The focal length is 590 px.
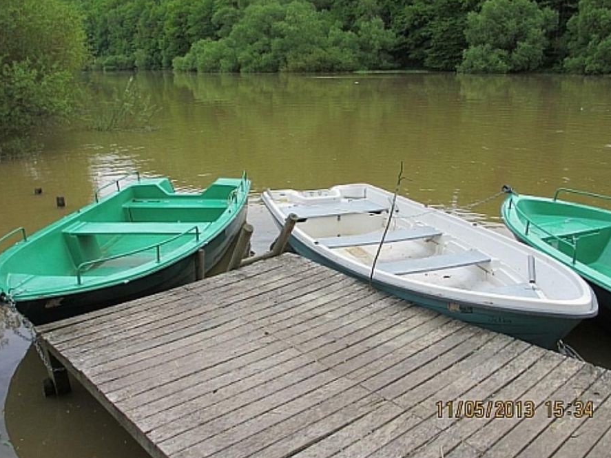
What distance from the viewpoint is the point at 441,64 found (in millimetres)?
48065

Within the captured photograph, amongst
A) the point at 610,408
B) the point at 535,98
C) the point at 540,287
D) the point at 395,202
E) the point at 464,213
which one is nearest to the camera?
the point at 610,408

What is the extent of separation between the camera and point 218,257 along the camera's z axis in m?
6.58

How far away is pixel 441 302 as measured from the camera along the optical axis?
14.6 ft

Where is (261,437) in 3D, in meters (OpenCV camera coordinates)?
(-0.24, 1.14, 3.20)

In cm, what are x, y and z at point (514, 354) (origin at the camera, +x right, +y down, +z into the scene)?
(143, 86, 400)

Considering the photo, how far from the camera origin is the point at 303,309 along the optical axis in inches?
187

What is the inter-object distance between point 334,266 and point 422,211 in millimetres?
1468

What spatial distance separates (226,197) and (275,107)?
16.0m

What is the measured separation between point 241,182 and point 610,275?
4.46 meters

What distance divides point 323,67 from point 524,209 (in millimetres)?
42115

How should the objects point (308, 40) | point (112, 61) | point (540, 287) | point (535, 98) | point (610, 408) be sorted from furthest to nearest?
point (112, 61) → point (308, 40) → point (535, 98) → point (540, 287) → point (610, 408)

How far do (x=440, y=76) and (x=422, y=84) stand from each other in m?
7.79

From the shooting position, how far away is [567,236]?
583cm

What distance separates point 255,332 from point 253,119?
16266 millimetres

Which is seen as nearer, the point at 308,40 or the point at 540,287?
the point at 540,287

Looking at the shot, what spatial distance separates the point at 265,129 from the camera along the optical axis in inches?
692

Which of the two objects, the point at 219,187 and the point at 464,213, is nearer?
the point at 219,187

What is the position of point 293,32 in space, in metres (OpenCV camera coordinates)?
(-0.94, -15.73, 46.99)

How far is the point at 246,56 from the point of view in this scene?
49015 mm

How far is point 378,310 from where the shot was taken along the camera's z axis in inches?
185

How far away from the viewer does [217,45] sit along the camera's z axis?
52554 mm

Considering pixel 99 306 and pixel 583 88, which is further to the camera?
pixel 583 88
